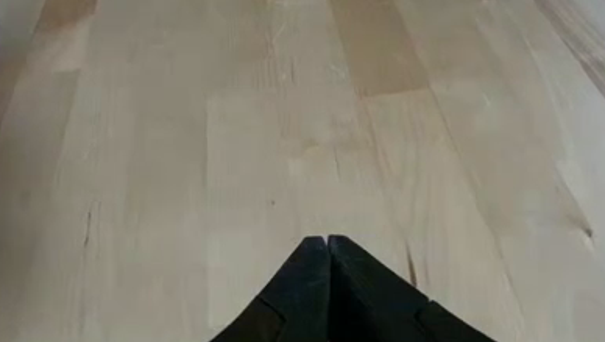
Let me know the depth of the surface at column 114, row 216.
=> Maybe 10.8 in.
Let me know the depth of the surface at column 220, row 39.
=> Maybe 14.5 in.
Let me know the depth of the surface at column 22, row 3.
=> Maybe 16.7 in.
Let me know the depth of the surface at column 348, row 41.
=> Maybe 14.0 in.
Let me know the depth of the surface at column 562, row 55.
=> Maybe 13.0 in.
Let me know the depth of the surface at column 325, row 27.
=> Maybe 14.5 in.
